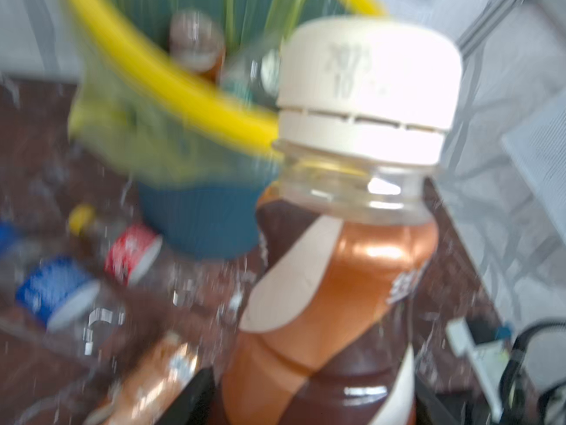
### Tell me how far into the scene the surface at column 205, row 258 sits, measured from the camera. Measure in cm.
The surface at column 205, row 258 sits about 41.9 centimeters away.

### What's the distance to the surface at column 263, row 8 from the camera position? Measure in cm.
33.9 centimeters from the camera.

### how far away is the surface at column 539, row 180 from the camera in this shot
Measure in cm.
Estimated at 50.1 centimeters.

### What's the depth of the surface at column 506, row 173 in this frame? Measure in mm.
It's 631 millimeters away.

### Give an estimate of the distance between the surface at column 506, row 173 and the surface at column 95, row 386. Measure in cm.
Estimated: 81.6 centimeters.

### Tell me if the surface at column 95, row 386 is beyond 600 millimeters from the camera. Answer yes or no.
no

